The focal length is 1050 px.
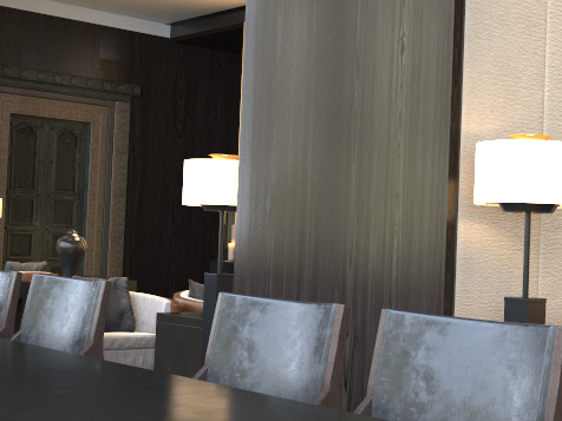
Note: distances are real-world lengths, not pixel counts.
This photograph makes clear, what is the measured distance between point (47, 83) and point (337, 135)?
478 inches

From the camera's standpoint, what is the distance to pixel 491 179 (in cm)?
343

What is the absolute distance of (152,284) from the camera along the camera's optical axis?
16838mm

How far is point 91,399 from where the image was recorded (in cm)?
162

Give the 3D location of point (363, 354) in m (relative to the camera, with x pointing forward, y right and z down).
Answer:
(3.97, 0.31, 0.55)

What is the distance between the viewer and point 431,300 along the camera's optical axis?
3703 millimetres

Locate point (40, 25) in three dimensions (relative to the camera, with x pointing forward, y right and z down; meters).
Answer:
(15.65, -3.50, -2.72)

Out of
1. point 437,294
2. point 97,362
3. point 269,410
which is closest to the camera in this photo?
point 269,410

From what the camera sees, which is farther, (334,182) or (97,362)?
(334,182)

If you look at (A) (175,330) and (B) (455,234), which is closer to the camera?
(B) (455,234)

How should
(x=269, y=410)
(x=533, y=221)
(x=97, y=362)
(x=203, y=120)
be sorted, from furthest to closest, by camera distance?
1. (x=203, y=120)
2. (x=533, y=221)
3. (x=97, y=362)
4. (x=269, y=410)

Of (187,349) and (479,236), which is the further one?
(187,349)

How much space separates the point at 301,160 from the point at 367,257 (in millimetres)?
570

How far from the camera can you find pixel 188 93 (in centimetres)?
1724

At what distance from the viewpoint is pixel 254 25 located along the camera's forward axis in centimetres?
463

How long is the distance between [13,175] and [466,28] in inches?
498

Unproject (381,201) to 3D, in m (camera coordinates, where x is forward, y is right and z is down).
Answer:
(3.93, 0.38, -0.04)

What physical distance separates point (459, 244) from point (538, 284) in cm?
49

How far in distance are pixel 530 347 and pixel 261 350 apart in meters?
0.78

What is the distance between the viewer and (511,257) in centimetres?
393

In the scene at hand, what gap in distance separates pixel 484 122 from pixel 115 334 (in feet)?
11.2

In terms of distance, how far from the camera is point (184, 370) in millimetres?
5866

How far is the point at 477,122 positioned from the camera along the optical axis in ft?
12.5
